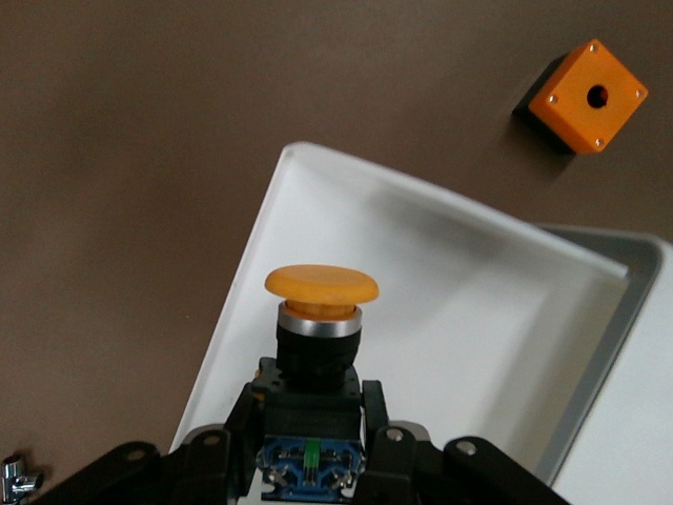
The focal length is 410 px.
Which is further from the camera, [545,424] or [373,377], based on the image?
[373,377]

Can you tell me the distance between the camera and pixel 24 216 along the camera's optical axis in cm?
41.6

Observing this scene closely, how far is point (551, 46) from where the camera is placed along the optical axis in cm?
42.9

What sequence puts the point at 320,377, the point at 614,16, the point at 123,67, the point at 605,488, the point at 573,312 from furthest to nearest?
the point at 614,16, the point at 123,67, the point at 573,312, the point at 605,488, the point at 320,377

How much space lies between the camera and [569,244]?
0.18 m

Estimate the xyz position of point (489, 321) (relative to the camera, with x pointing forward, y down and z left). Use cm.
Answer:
(24.3, 4.0, -9.0)

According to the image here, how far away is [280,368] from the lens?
13.0 centimetres

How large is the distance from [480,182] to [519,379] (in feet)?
0.85

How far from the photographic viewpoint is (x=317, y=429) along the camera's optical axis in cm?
12.3

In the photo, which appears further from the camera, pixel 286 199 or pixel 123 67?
pixel 123 67

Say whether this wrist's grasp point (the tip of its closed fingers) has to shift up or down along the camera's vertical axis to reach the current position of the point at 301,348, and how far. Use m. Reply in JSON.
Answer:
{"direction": "up", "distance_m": 0.031}

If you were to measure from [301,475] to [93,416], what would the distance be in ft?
1.46

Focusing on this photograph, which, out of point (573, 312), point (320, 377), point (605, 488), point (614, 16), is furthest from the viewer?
point (614, 16)

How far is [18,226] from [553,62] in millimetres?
587

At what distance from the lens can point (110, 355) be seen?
0.45 m

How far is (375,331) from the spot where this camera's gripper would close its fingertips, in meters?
0.08

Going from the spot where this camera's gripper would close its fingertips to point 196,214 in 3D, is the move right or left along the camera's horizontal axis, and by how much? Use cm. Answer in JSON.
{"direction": "left", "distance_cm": 14.0}

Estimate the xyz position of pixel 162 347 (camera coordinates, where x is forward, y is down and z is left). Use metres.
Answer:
(0.451, 0.104, 0.197)

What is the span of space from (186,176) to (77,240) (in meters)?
0.13

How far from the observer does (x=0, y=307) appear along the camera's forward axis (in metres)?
0.43

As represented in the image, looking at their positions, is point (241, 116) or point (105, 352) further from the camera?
point (105, 352)

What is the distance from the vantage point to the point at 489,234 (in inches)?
8.97

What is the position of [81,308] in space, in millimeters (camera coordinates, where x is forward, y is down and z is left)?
(437, 59, 279)

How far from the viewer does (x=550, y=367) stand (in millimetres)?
227

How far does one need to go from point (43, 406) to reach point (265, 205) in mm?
423

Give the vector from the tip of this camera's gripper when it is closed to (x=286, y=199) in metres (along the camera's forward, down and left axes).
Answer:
(0.056, -0.089, 0.017)

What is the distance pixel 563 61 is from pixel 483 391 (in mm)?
343
